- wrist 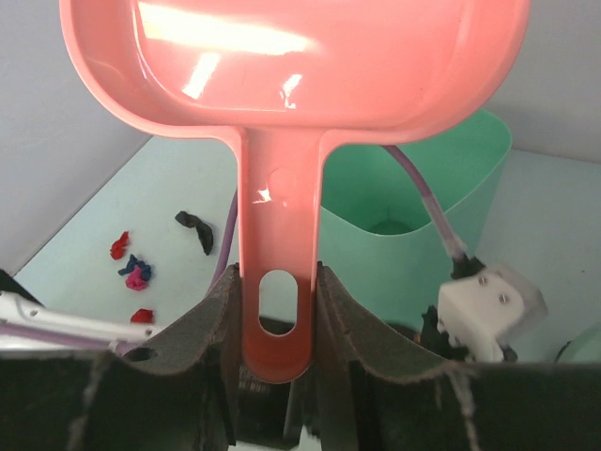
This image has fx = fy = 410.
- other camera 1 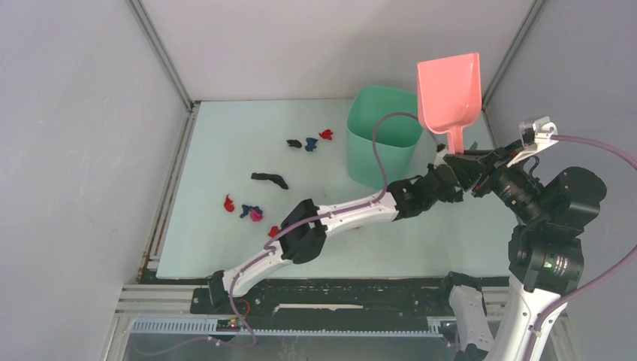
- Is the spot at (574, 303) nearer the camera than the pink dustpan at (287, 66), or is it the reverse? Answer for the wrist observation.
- Checking the spot at (574, 303) against the pink dustpan at (287, 66), the one with less depth is the pink dustpan at (287, 66).
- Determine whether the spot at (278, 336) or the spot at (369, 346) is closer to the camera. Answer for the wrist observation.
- In the comparison between the spot at (278, 336) and the spot at (369, 346), the closer to the camera is the spot at (369, 346).
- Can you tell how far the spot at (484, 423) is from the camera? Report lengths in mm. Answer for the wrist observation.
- The spot at (484, 423) is at a depth of 32 mm.
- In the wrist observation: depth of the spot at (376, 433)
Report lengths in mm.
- The spot at (376, 433) lies at roughly 57 mm from the camera.
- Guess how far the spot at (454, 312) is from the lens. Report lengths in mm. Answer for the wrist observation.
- The scene depth at the spot at (454, 312) is 287 mm.
